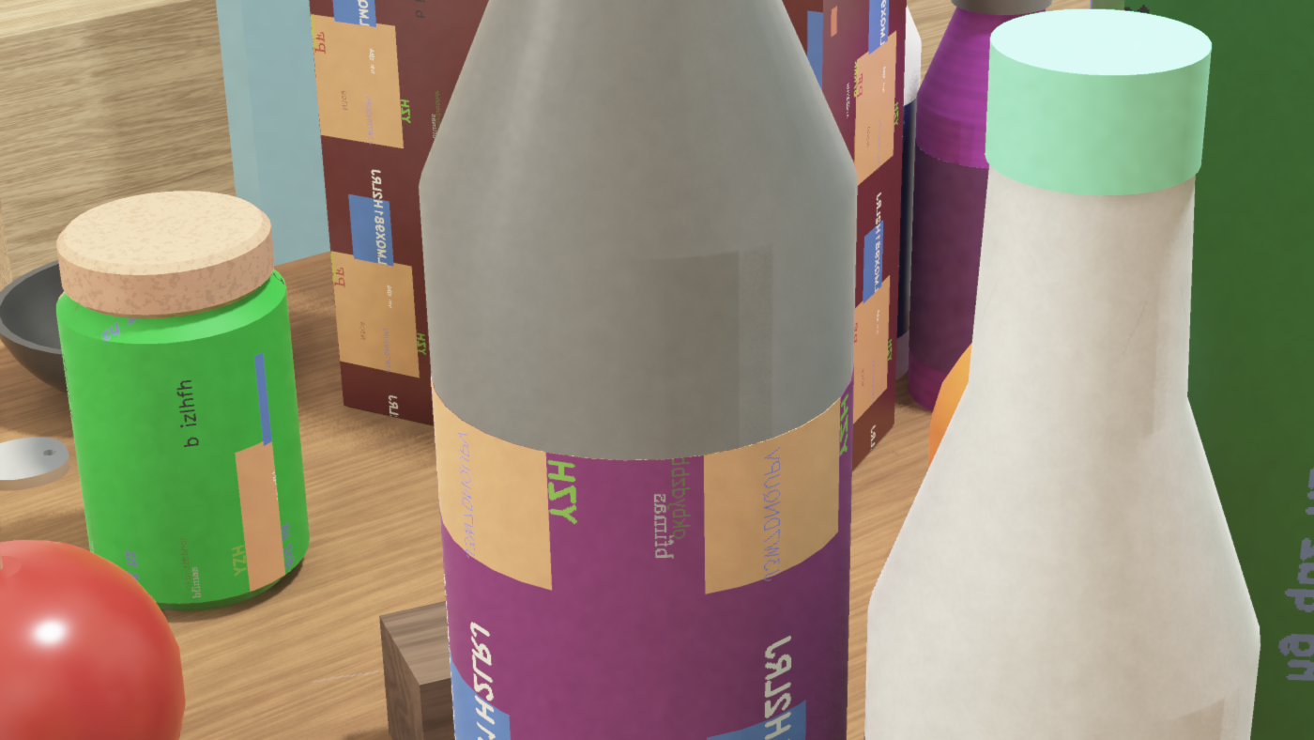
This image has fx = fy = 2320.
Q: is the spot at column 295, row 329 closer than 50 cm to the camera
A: nope
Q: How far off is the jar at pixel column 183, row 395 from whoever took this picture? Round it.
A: It's roughly 60 cm from the lens.
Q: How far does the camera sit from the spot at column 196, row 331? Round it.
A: Close to 59 cm.
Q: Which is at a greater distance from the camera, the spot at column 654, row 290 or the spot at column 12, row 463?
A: The spot at column 12, row 463 is the more distant one.
